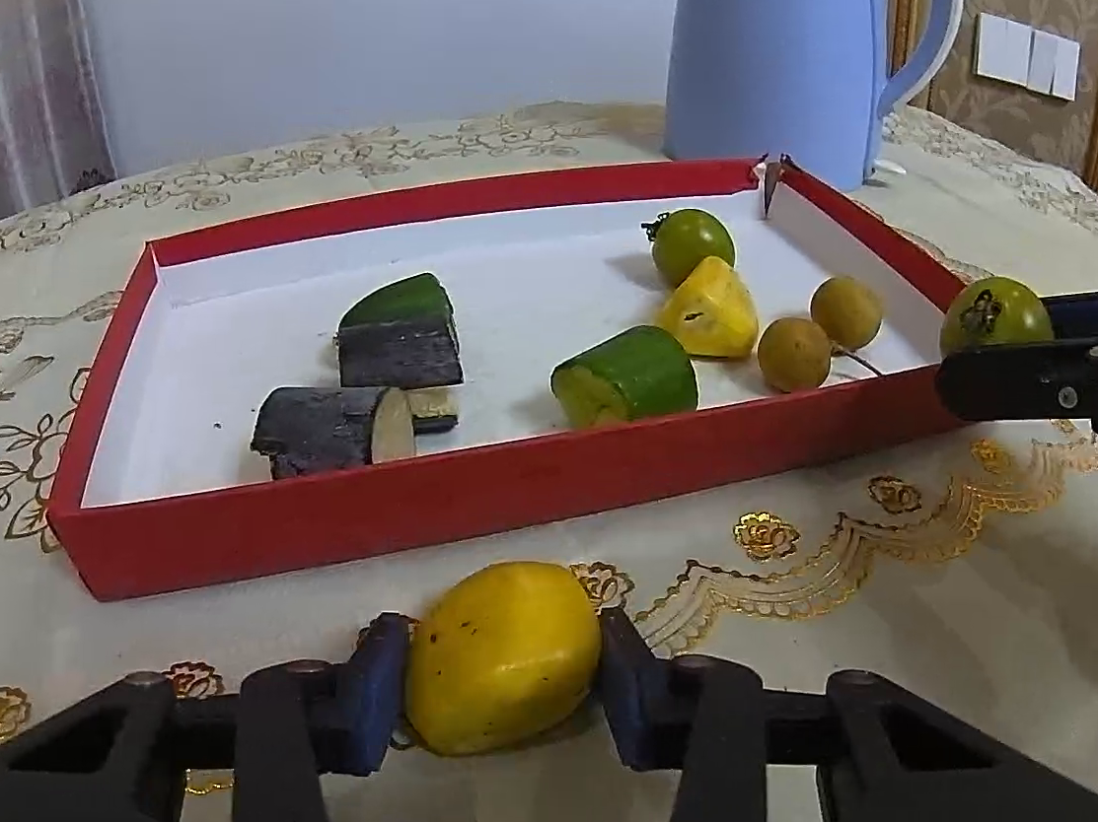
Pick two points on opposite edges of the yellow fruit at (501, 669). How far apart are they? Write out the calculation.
True size ≈ 3.8 cm
Endpoints: (501, 564), (501, 750)
Apparent size = 750 − 564 = 186 px
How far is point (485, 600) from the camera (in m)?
0.14
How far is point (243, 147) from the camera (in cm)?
110.1
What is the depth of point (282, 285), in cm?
32.5
